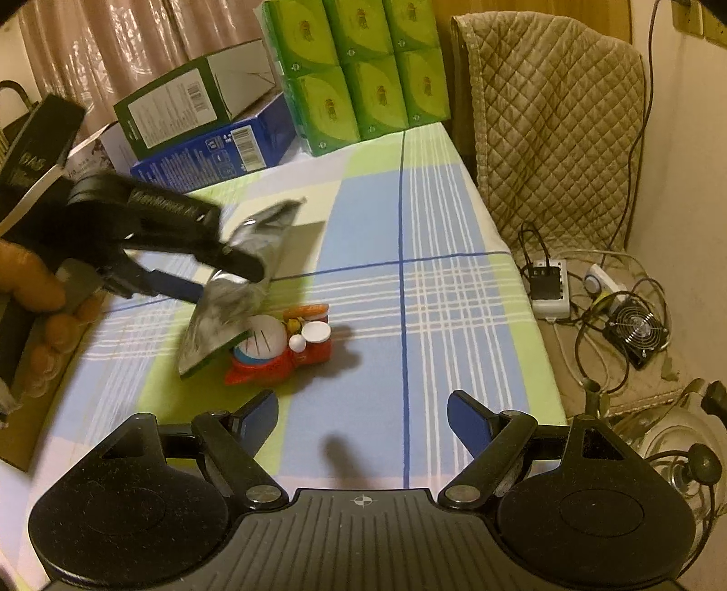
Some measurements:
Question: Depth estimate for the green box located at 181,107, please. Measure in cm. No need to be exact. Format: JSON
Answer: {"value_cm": 40}

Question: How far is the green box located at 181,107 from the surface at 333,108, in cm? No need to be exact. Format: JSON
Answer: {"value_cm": 24}

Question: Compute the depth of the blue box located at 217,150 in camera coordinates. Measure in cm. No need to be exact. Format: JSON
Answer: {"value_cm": 46}

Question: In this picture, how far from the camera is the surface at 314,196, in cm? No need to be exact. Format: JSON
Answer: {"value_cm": 39}

